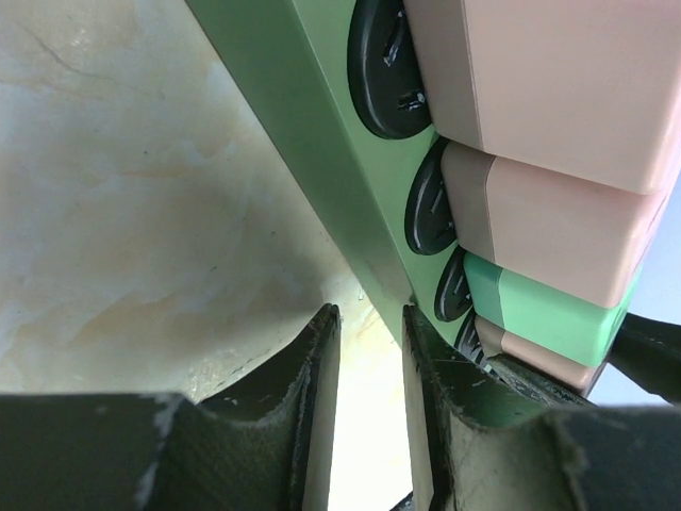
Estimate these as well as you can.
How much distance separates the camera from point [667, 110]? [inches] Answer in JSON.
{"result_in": 2.4}
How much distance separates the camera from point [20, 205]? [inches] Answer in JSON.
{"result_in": 3.1}
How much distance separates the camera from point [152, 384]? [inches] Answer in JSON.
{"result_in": 4.5}
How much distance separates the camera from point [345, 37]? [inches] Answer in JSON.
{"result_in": 3.0}
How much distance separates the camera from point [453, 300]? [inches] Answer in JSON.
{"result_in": 6.1}
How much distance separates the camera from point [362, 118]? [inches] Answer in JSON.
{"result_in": 3.5}
